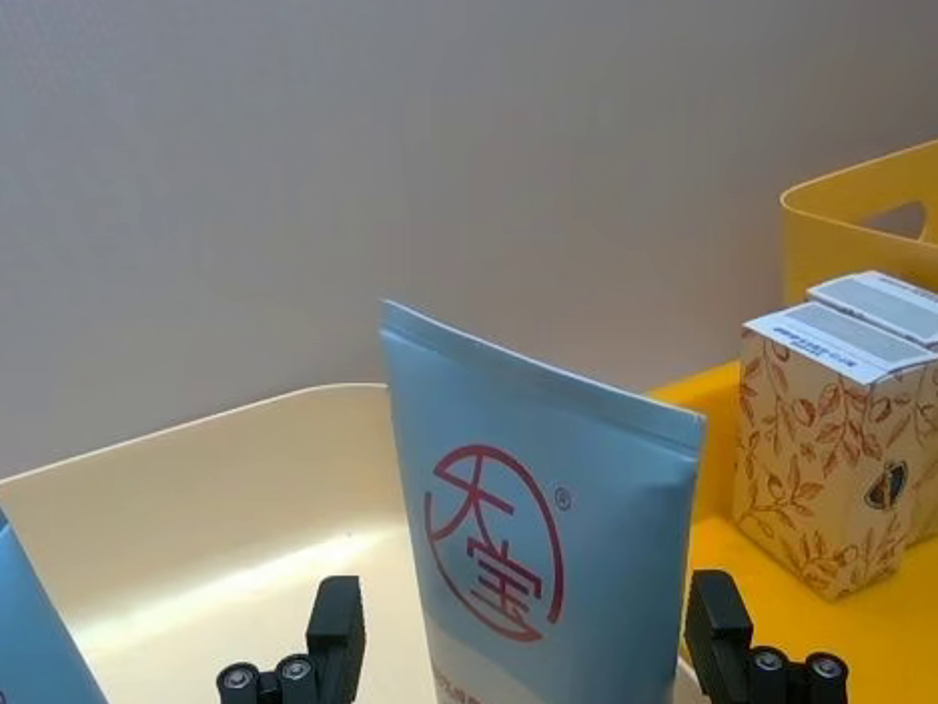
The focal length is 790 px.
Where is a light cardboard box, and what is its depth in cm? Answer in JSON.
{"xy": [828, 448], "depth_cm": 28.2}
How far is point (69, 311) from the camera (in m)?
0.302
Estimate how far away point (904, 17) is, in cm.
41.4
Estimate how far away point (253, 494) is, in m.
0.353
